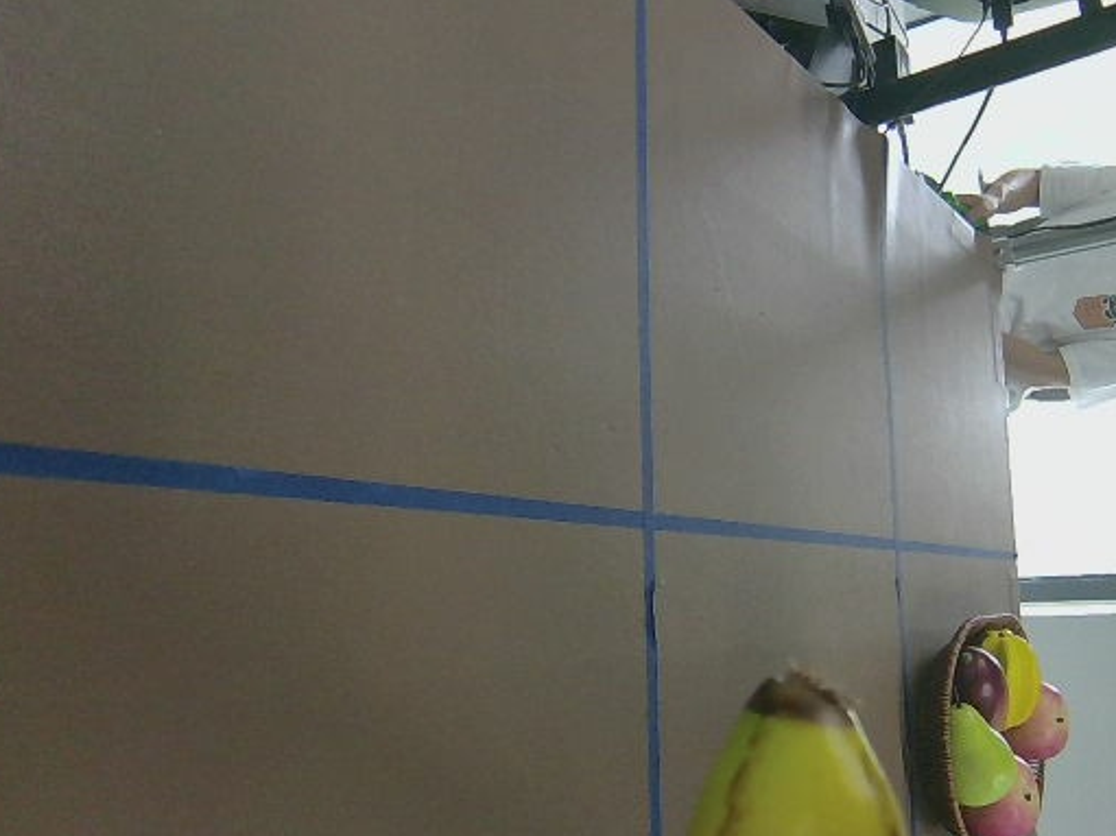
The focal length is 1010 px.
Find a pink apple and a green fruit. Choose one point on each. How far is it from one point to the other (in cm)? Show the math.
Pink apple: at (1005, 819), depth ≈ 92.3 cm
Green fruit: at (981, 754), depth ≈ 88.1 cm
Offset in the image plane ≈ 7.9 cm
Depth offset = 92.3 − 88.1 = 4.2 cm
Distance = √(offset in the image plane² + depth offset²) = √(7.9² + 4.2²) = 8.9 cm
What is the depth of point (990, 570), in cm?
116.1
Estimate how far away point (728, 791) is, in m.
0.149
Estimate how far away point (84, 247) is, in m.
0.343
